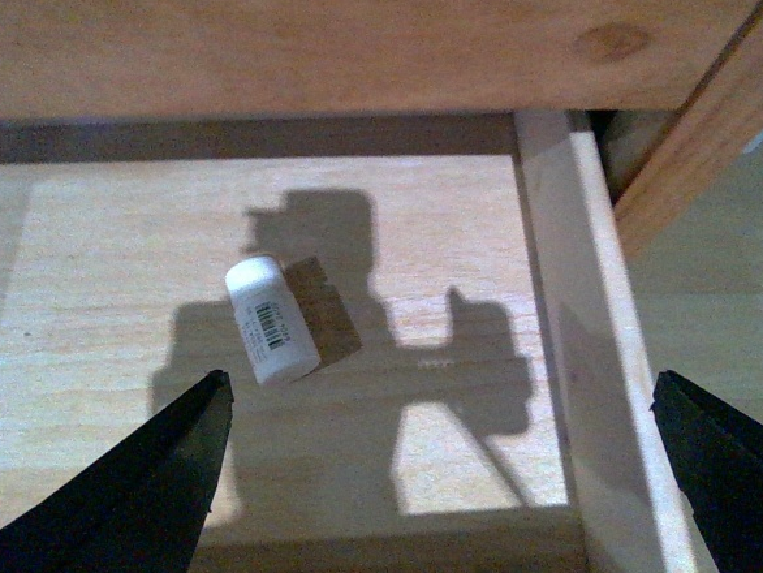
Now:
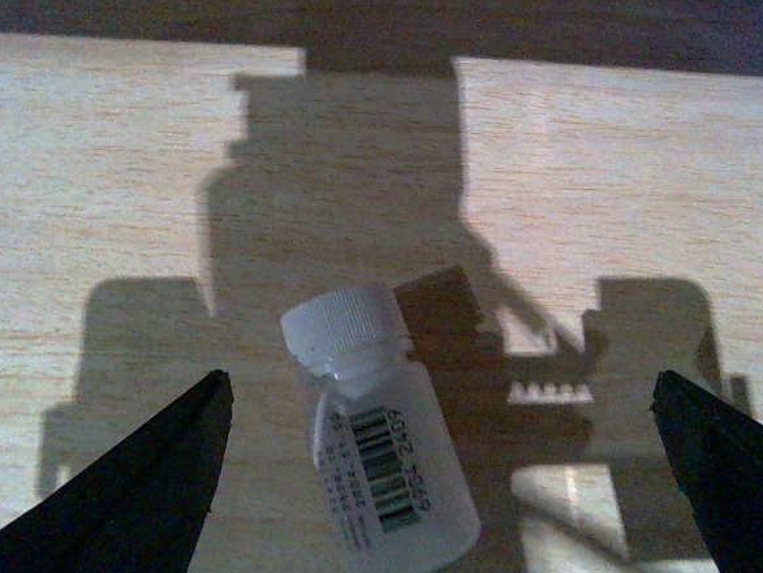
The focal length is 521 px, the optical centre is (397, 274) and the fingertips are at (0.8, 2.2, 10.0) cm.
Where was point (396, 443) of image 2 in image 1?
[274, 315]
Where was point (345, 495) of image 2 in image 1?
[254, 340]
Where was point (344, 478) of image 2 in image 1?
[253, 333]
